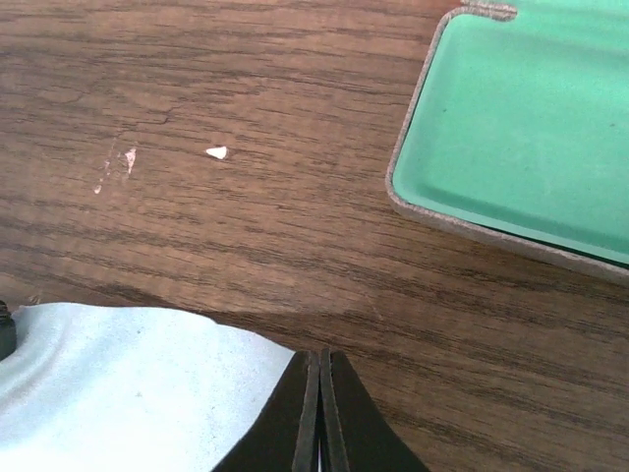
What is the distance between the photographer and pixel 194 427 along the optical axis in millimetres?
124

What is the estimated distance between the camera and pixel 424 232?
0.122 meters

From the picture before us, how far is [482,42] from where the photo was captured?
11.8 centimetres

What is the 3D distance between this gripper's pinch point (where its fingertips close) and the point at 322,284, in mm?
35

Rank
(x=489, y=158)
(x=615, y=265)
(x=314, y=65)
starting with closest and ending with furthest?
(x=615, y=265), (x=489, y=158), (x=314, y=65)

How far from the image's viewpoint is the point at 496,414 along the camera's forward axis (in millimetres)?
107

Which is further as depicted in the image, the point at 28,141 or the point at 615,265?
the point at 28,141

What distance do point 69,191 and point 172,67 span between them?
65 mm

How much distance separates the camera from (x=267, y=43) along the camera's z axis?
149 millimetres

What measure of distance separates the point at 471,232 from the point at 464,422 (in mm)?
54

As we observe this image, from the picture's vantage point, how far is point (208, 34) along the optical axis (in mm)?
155

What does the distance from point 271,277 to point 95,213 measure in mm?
76

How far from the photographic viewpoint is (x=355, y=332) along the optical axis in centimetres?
12.0

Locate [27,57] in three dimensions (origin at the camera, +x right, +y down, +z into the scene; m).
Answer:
(-0.130, -0.081, 0.173)

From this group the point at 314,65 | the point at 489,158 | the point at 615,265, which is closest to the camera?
the point at 615,265

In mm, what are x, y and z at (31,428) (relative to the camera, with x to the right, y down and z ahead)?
(-98, 67, 133)

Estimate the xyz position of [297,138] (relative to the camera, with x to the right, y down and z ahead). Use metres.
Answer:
(-0.006, -0.035, 0.138)

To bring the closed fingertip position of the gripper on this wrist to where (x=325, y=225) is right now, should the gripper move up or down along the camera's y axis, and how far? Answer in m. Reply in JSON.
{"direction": "up", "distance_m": 0.038}

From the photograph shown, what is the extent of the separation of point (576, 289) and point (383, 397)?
0.211 ft

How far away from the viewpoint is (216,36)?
0.154 meters

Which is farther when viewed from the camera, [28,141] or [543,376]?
[28,141]

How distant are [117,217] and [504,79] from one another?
146 mm

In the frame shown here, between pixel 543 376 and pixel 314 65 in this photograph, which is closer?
pixel 543 376

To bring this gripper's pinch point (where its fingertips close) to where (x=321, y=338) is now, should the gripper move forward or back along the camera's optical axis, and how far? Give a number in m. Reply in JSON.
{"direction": "forward", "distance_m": 0.026}

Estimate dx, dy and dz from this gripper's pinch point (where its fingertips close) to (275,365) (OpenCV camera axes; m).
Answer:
(-0.013, 0.007, 0.027)

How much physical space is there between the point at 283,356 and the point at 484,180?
84 millimetres

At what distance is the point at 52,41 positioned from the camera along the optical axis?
6.76 inches
